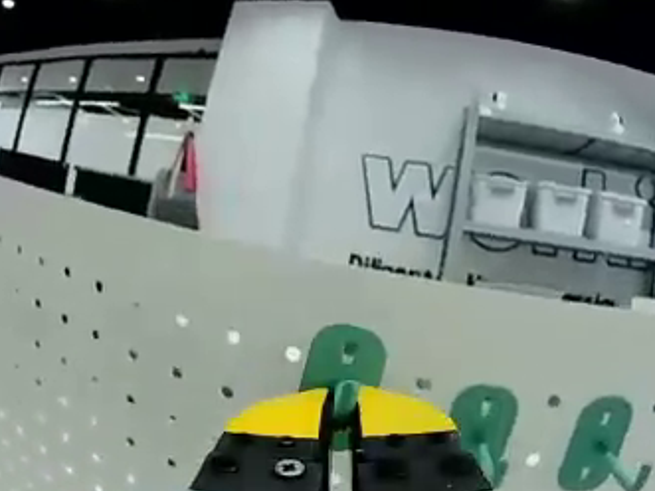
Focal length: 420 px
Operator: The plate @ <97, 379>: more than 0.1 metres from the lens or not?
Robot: yes
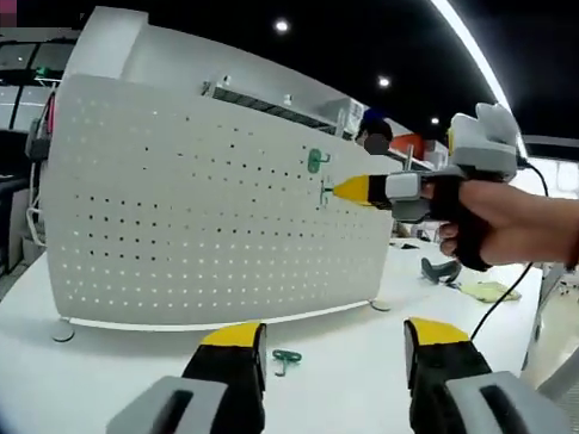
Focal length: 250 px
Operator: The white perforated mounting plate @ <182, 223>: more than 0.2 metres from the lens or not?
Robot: yes
